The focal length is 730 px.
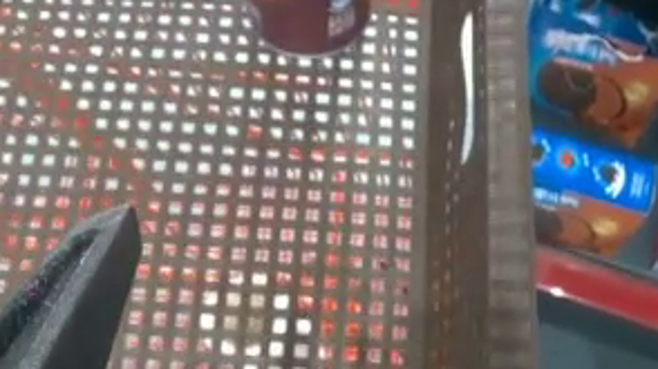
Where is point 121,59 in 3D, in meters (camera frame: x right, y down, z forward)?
(-0.105, -0.063, 0.391)

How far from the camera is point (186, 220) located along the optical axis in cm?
34.7

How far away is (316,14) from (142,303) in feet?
0.511

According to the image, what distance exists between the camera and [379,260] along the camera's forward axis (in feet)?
1.109

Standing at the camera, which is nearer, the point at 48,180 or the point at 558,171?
the point at 48,180

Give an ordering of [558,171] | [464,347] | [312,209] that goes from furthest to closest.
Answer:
[558,171] > [312,209] > [464,347]

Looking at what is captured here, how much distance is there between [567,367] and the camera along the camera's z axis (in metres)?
1.021

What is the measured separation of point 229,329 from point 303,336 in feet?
0.109

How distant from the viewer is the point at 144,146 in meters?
0.369

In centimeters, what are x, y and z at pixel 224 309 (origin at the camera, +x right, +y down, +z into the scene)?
(-4.6, 5.7, 32.8)

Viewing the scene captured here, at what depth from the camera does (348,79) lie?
383mm

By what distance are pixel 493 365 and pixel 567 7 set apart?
0.472m

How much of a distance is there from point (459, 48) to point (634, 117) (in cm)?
37.9

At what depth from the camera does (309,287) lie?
332 millimetres

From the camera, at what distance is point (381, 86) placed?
1.247 ft

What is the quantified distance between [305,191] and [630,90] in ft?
1.332

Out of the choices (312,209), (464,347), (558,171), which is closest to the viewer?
(464,347)

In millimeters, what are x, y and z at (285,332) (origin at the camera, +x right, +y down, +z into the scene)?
(-19, 66, 323)

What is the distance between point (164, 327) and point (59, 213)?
0.078 meters

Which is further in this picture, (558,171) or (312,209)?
(558,171)

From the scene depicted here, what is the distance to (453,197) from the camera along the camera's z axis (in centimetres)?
32.2

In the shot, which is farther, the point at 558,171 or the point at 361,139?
the point at 558,171

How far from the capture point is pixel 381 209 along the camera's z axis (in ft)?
1.142
